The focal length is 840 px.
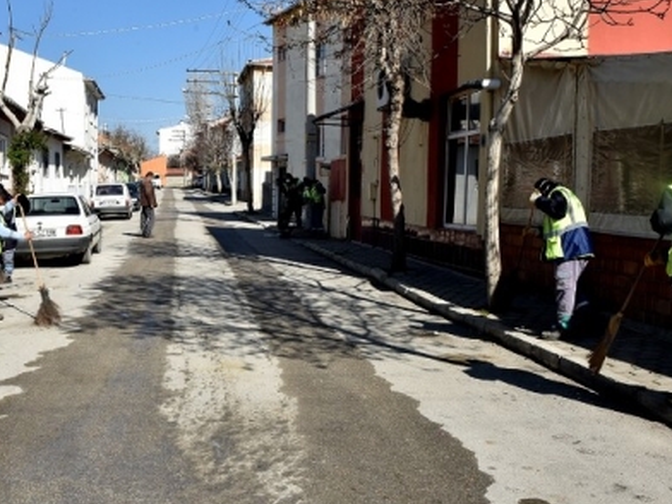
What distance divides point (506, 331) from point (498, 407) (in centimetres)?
294

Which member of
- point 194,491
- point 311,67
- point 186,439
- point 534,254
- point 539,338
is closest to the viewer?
point 194,491

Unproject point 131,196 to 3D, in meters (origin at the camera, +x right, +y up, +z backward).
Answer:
(-9.60, 2.62, -38.61)

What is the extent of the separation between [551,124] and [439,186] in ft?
14.9

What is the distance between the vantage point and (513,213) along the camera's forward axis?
12703 mm

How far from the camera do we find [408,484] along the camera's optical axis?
15.3 ft

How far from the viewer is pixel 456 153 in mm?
15650

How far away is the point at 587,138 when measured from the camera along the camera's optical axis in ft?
35.3

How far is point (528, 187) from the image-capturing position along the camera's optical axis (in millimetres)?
12275

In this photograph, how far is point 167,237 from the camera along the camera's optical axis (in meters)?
24.1

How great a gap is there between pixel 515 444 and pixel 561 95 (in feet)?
22.5

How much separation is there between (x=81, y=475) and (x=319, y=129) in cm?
2530

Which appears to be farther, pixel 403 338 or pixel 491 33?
pixel 491 33

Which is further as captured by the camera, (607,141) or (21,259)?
(21,259)

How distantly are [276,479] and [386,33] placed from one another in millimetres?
10127

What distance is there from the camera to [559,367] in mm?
7979

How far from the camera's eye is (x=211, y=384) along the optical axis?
6.74 m

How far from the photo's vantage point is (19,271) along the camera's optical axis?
15076mm

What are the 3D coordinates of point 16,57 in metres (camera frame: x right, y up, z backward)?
(-18.04, 11.03, -45.63)

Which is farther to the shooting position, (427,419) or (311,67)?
(311,67)

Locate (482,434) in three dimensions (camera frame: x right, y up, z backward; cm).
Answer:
(95, -120, -572)

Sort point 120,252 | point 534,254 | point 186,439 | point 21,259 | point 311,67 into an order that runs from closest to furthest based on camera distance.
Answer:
point 186,439 → point 534,254 → point 21,259 → point 120,252 → point 311,67

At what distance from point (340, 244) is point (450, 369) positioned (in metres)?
14.1
